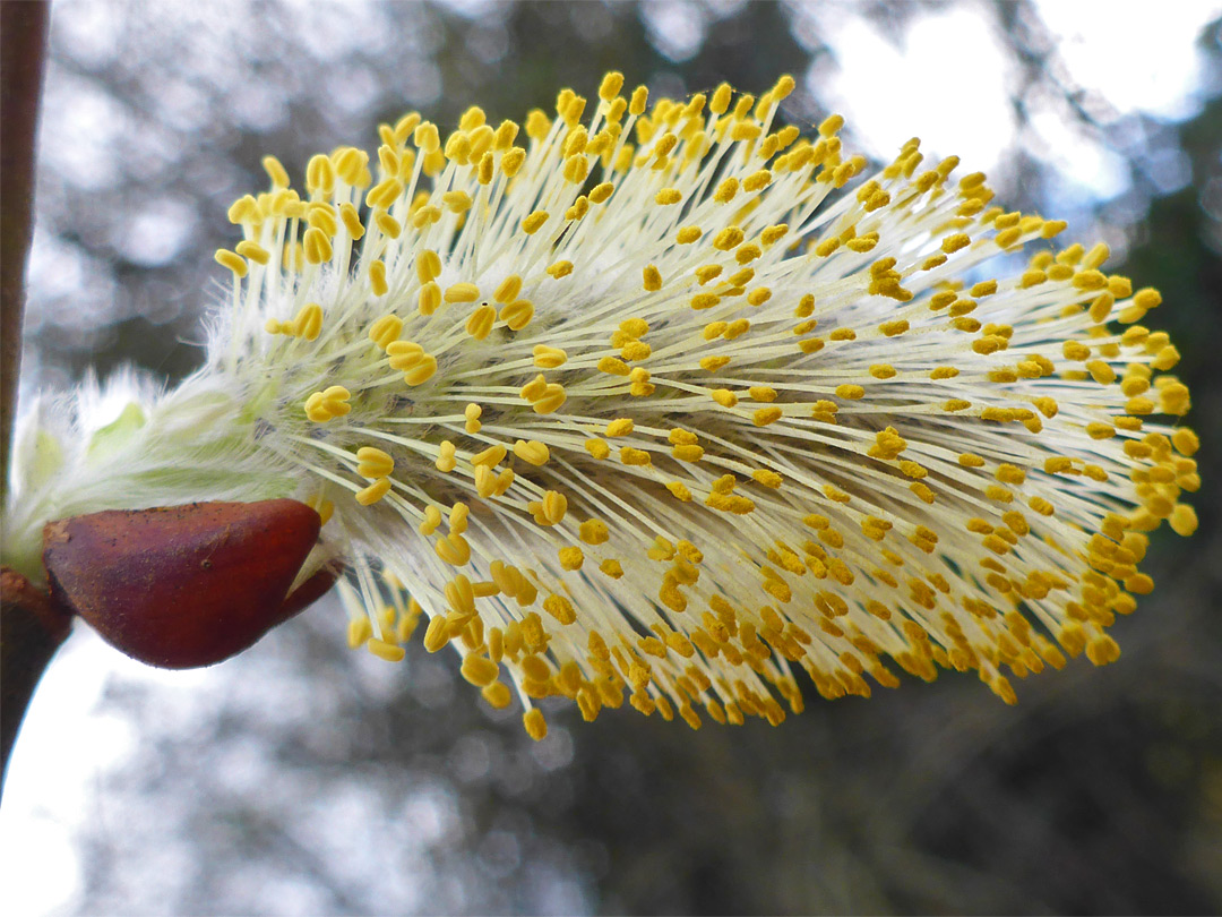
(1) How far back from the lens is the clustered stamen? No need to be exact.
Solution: around 5 cm
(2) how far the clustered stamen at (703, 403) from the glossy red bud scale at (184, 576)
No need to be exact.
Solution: around 2 cm
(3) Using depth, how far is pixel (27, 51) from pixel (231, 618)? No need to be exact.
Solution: around 2 cm
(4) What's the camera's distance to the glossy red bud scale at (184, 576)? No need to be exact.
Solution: around 4 cm
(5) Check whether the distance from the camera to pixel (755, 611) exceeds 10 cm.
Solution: no
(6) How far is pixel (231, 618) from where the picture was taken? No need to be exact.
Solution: around 4 cm
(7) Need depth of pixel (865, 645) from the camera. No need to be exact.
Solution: around 5 cm
